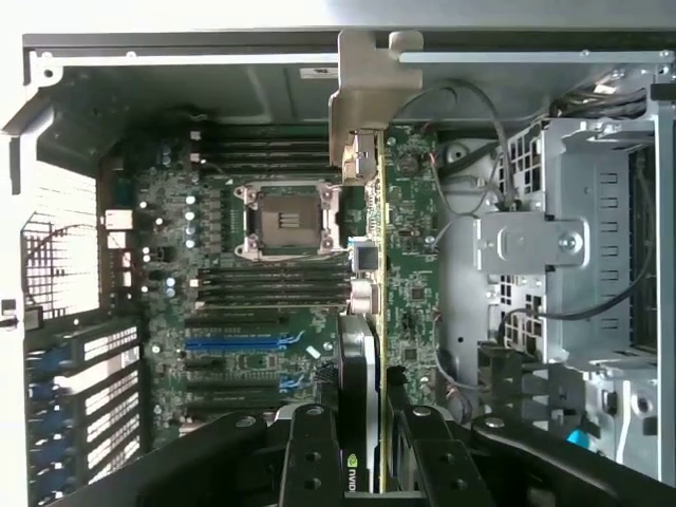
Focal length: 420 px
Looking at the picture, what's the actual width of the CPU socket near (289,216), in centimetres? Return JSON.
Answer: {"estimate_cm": 8.7}
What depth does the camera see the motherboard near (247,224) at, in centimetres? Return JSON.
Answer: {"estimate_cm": 39.4}
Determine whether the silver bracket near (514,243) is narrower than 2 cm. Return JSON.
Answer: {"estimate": false}
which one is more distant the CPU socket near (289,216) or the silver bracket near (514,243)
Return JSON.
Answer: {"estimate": "CPU socket"}
